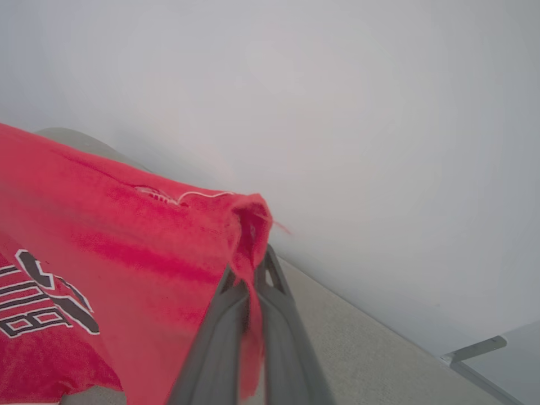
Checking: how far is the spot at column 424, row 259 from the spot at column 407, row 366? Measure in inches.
Around 6.5 inches.
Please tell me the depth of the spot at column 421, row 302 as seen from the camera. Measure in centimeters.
Around 52.4 centimeters.
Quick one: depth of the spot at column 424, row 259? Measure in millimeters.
Around 468 millimeters.
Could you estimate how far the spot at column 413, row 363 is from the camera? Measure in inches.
Around 15.8 inches.
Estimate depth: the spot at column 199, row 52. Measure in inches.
Around 16.1 inches.
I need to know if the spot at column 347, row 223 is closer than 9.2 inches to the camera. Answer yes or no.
No.
